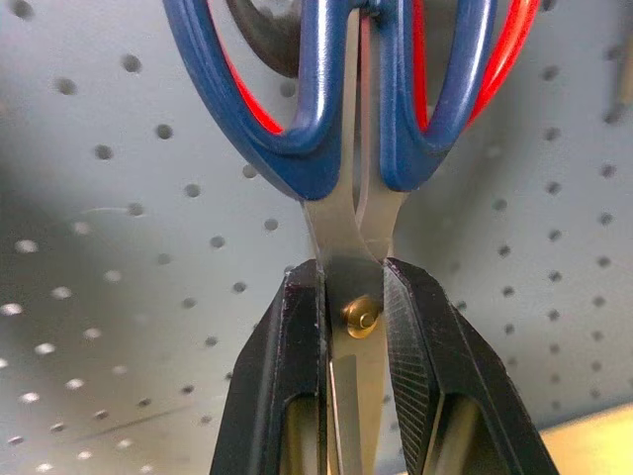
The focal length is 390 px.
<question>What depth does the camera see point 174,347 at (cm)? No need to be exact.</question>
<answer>18</answer>
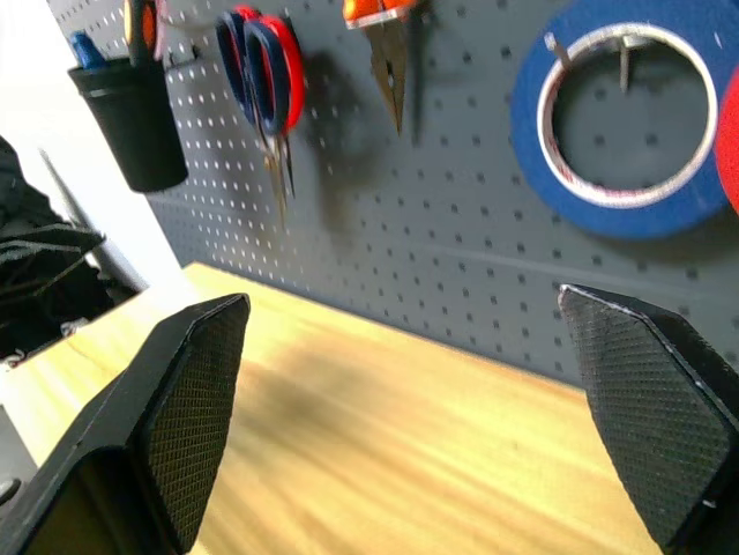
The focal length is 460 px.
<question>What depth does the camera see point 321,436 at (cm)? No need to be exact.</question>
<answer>36</answer>
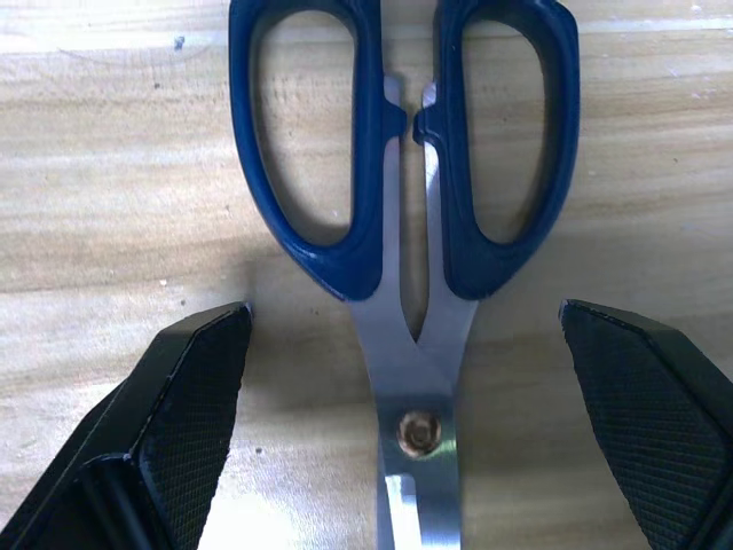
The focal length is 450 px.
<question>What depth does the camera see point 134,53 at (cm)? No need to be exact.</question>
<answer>11</answer>
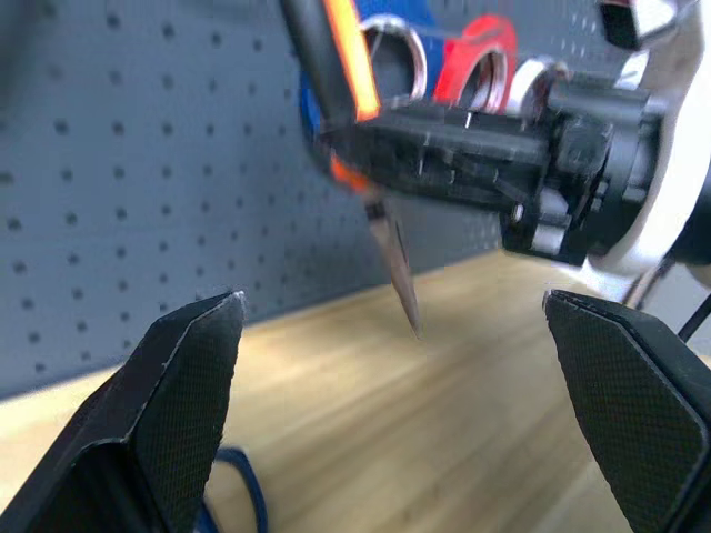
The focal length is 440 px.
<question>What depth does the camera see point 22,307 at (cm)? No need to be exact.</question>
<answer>26</answer>
